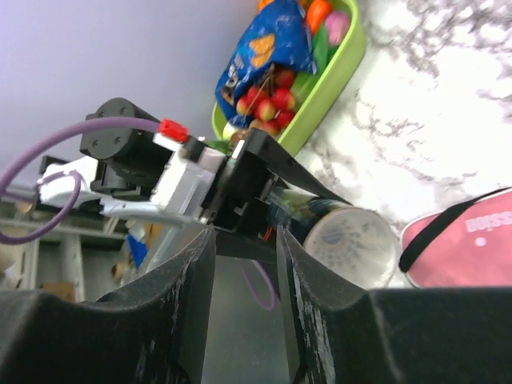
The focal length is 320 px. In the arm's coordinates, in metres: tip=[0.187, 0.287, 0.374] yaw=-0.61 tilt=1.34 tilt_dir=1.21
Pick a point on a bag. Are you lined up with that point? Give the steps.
Bag: at (472, 241)
Going straight down, the gripper lands at: (370, 260)
Offset right in the picture ≈ 0.023 m
Offset up in the picture ≈ 0.038 m
Picture right, in the arm's axes = (cos(yaw), sin(yaw)) = (cos(-0.61), sin(-0.61)) = (0.820, -0.573)
Picture up, in the arm's axes = (-sin(yaw), cos(yaw)) = (0.573, 0.820)
Move = offset right × picture right + offset up × picture up = 0.023 × (0.820, -0.573) + 0.038 × (0.573, 0.820) = (0.041, 0.018) m
New position = tip + move = (0.187, 0.287) + (0.041, 0.018) = (0.228, 0.305) m
Length of the move = √(0.041² + 0.018²) = 0.045 m
Lined up (within 0.02 m)? 0.045 ≥ 0.02, so no
